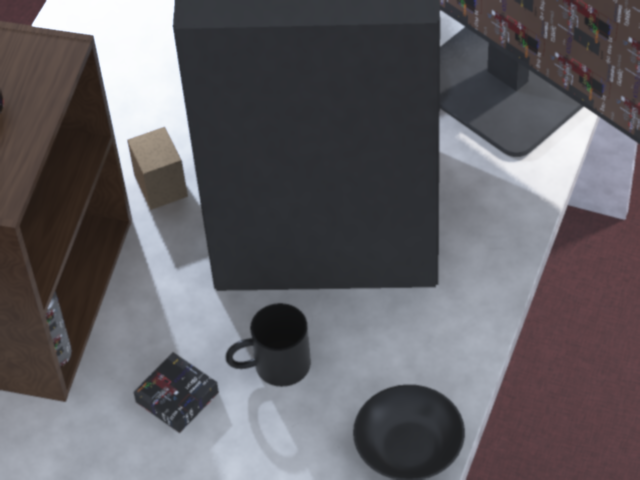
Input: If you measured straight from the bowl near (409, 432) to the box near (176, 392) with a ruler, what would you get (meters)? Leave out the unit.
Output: 0.29
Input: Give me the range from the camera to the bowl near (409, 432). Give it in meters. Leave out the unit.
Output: 2.34
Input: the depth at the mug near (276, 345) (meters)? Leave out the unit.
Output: 2.43
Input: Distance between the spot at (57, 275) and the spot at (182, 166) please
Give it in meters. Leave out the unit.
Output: 0.31
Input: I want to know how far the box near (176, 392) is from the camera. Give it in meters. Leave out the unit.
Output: 2.36
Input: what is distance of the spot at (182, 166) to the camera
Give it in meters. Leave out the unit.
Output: 2.53
